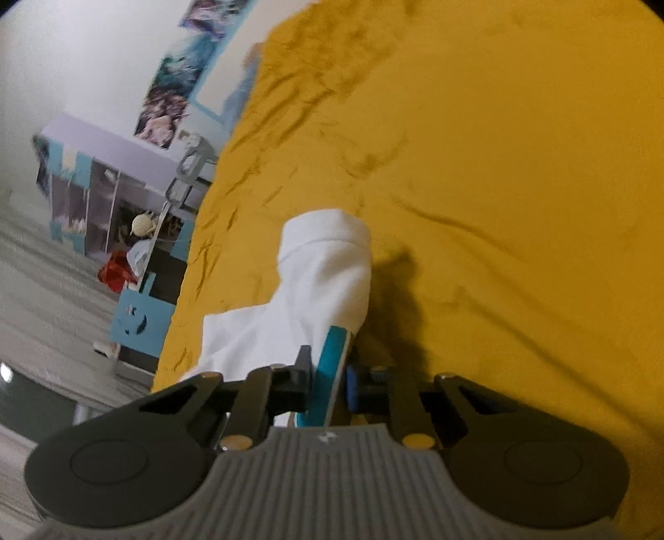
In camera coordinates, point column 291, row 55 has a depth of 32.5 inches.
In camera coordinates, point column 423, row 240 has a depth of 6.8 inches.
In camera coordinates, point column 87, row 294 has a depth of 85.2 inches.
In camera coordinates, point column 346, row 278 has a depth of 5.6 inches.
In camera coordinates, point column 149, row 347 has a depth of 66.3 inches.
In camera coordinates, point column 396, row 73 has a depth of 11.4 inches.
